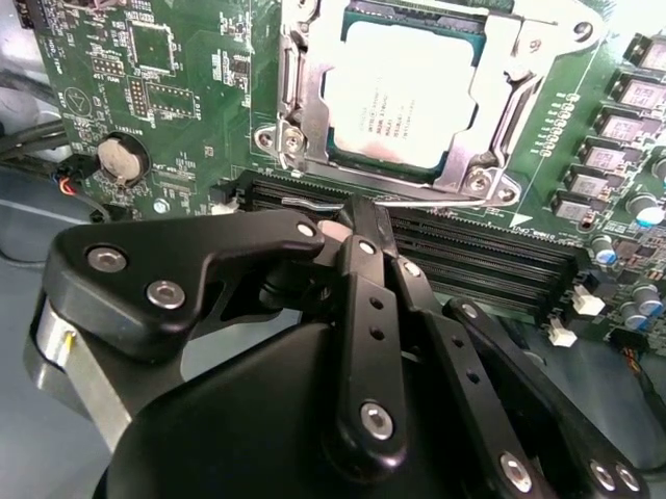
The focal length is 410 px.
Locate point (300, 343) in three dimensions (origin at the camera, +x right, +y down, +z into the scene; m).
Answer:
(-0.006, 0.019, 0.082)

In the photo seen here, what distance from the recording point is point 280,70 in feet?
0.462

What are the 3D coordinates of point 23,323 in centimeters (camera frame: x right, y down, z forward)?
(-12.3, 3.1, 16.3)

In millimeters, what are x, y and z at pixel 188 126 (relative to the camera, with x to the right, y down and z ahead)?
(-59, -49, 169)

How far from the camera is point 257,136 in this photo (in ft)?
0.538

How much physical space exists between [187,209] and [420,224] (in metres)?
0.110

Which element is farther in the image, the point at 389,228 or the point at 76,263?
the point at 389,228

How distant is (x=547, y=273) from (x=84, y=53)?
20.5 centimetres

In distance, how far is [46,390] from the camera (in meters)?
0.080

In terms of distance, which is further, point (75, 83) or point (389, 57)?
point (75, 83)

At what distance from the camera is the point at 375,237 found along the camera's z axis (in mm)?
135

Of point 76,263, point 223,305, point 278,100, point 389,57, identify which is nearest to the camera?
point 76,263

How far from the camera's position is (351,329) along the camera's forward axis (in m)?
0.080

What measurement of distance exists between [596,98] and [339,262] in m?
0.097

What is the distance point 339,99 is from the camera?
0.140 meters

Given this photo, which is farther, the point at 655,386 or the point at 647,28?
the point at 655,386

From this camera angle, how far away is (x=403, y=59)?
0.417ft

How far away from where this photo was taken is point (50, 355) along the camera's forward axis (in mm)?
75

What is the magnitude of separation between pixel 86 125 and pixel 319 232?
5.24 inches

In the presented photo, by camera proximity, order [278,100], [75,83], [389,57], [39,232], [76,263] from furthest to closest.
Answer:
[39,232] → [75,83] → [278,100] → [389,57] → [76,263]

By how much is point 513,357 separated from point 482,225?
0.229ft

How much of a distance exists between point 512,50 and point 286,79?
72 millimetres

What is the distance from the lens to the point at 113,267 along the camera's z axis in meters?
0.072
